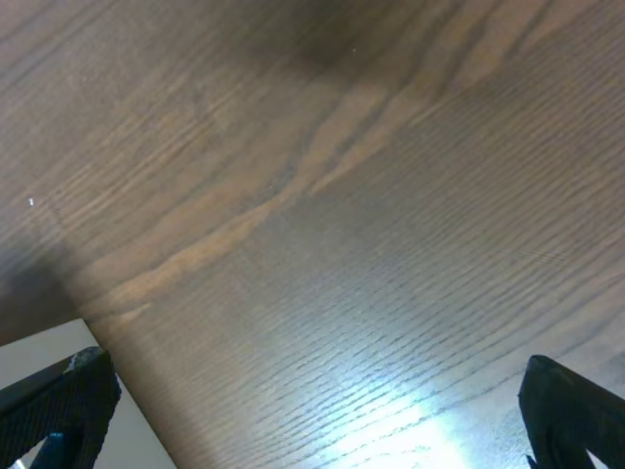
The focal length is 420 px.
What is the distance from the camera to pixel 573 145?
244mm

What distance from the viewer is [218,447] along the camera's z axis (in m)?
0.299

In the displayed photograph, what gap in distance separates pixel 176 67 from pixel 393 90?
149 millimetres

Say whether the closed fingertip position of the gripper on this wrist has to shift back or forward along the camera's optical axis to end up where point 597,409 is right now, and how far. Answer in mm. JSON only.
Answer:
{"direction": "back", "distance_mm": 26}

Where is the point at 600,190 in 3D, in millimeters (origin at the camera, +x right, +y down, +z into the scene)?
(167, -25, 242)

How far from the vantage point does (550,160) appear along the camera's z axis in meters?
0.247

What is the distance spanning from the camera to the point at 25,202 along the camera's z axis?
0.318 m

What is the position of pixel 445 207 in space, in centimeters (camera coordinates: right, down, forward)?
(8.2, -1.6, 26.0)

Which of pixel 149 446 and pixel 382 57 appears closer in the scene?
pixel 382 57

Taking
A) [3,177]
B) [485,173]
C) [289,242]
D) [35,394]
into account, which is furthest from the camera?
[3,177]

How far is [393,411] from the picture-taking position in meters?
0.274

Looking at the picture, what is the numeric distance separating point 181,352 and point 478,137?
24.4 centimetres

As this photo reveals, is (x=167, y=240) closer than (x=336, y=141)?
No

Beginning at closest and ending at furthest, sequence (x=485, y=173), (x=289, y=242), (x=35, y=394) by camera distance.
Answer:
(x=35, y=394) < (x=485, y=173) < (x=289, y=242)

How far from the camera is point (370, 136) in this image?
0.266 metres

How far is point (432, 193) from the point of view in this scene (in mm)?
261

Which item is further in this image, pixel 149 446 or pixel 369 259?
pixel 149 446

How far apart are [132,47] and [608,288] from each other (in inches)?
13.56

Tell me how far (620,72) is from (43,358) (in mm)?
387

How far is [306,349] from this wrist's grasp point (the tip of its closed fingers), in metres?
0.192

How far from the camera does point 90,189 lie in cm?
30.7

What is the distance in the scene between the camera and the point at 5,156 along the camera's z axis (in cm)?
31.9

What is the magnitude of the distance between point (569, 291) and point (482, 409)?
0.090m

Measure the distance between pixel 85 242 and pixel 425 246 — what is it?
0.242 m

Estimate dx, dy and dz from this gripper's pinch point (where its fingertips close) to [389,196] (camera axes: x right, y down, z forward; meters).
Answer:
(0.049, -0.059, 0.171)

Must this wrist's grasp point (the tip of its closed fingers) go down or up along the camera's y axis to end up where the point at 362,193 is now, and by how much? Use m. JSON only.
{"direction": "up", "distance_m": 0.061}

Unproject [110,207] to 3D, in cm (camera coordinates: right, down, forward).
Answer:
(-14.7, -1.9, 30.5)
